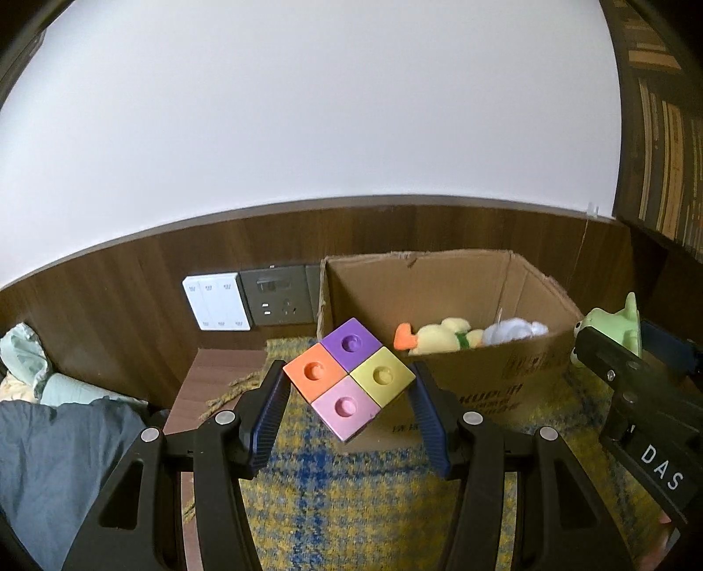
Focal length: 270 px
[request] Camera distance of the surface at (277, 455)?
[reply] ~25 cm
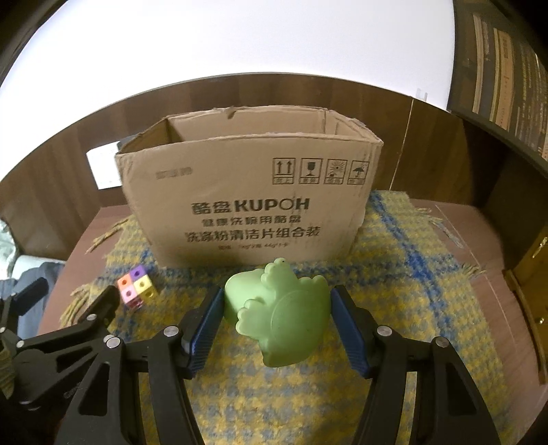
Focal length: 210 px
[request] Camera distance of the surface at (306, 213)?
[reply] ~19 cm
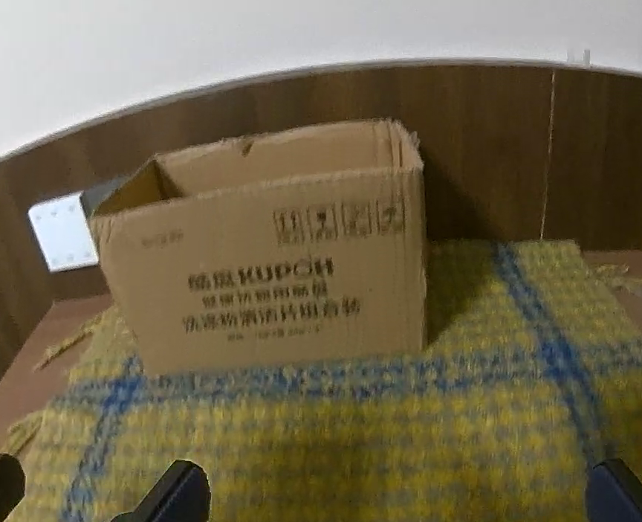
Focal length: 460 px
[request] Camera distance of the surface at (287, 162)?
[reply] ~42 cm
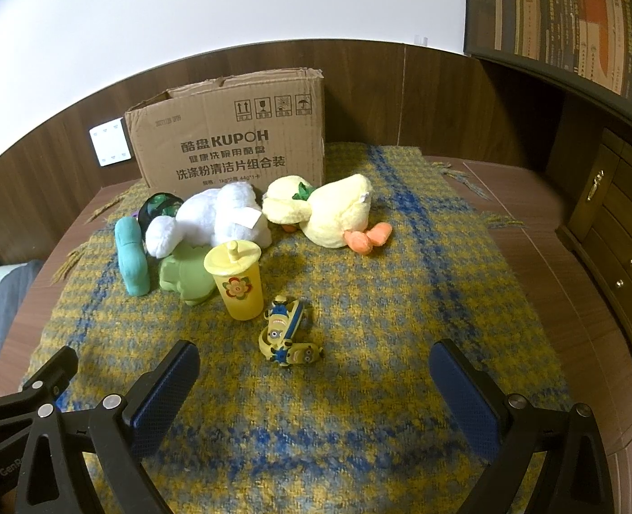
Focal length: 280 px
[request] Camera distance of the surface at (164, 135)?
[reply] ~27 cm
